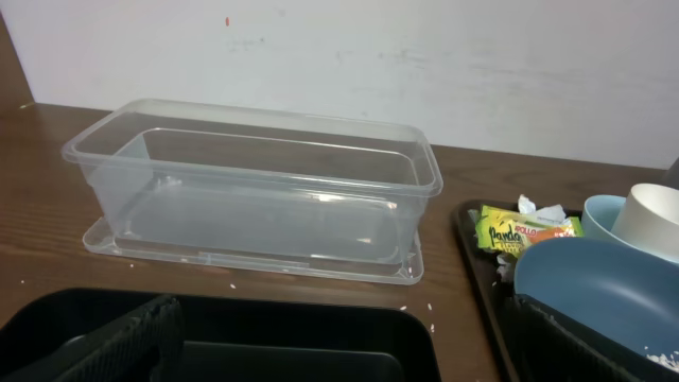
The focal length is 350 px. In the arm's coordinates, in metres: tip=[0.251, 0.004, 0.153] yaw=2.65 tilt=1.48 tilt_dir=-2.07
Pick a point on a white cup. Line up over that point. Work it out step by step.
White cup: at (647, 222)
Where the gripper would land: below the picture
Error right in the picture ≈ 0.297 m
Error up in the picture ≈ 0.193 m
Picture right, in the arm's axes = (cos(yaw), sin(yaw)) = (cos(2.65), sin(2.65)) = (-0.882, 0.472)
Picture up, in the arm's axes = (-sin(yaw), cos(yaw)) = (-0.472, -0.882)
Move = error right × picture right + error up × picture up = 0.297 × (-0.882, 0.472) + 0.193 × (-0.472, -0.882) = (-0.353, -0.030) m
Target = tip + move = (0.251, 0.004) + (-0.353, -0.030) = (-0.102, -0.026) m
Distance to move = √((-0.353)² + (-0.030)²) = 0.354 m
Already lined up (within 0.02 m)? 0.354 ≥ 0.02, so no
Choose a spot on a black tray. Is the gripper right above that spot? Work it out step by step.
Black tray: at (253, 340)
Where the gripper would land: below the picture
Error right in the picture ≈ -0.047 m
Error up in the picture ≈ 0.096 m
Picture right, in the arm's axes = (cos(yaw), sin(yaw)) = (cos(2.65), sin(2.65)) = (-0.882, 0.472)
Picture up, in the arm's axes = (-sin(yaw), cos(yaw)) = (-0.472, -0.882)
Move = error right × picture right + error up × picture up = -0.047 × (-0.882, 0.472) + 0.096 × (-0.472, -0.882) = (-0.004, -0.107) m
Target = tip + move = (0.251, 0.004) + (-0.004, -0.107) = (0.247, -0.103) m
Distance to move = √((-0.004)² + (-0.107)²) = 0.107 m
Lined up (within 0.02 m)? 0.107 ≥ 0.02, so no
